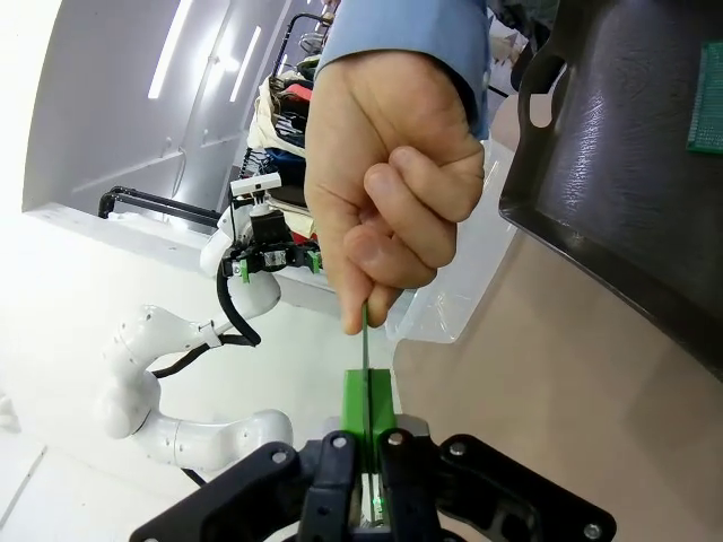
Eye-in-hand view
Question: How much distance separates the camera from pixel 132,251?
Answer: 5.6 feet

Question: Of pixel 569,324 and pixel 156,253, which is a longer way from the camera?
Answer: Pixel 156,253

Question: Is the camera more than 10 feet away from pixel 102,326? True or false?
Answer: False

Question: Give the 3D distance separating pixel 571,366 and pixel 672,410.
Answer: 0.4 feet

Question: i need the depth for pixel 571,366
Answer: 1.1 feet

Question: distance from camera to pixel 157,484?
Answer: 7.7 feet

Question: Say the depth of pixel 672,410.
Answer: 0.7 feet

Question: Tell me the distance between pixel 102,326 and pixel 156,253.
Answer: 1.7 feet

